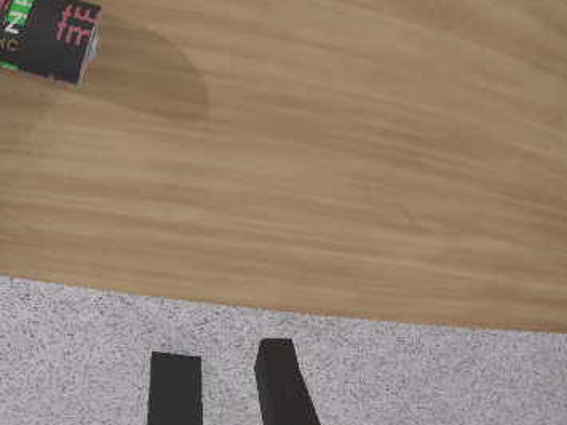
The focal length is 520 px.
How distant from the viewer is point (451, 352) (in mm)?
1595

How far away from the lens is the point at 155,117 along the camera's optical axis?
124mm

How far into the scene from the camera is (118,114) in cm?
12.1

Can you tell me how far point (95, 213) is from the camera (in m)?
0.14

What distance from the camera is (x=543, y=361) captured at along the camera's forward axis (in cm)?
175.5

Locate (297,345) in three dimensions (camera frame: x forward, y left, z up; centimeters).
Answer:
(144.8, -4.9, -37.5)

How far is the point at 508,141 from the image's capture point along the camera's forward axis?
0.477 feet

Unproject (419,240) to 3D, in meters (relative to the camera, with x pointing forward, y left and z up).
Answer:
(0.162, -0.043, -0.008)

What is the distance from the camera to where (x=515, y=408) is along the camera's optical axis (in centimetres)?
193.7

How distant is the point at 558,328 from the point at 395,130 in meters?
0.14

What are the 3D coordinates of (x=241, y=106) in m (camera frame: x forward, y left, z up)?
(0.126, 0.010, 0.026)

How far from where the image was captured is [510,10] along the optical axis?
122 millimetres

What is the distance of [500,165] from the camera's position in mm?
150
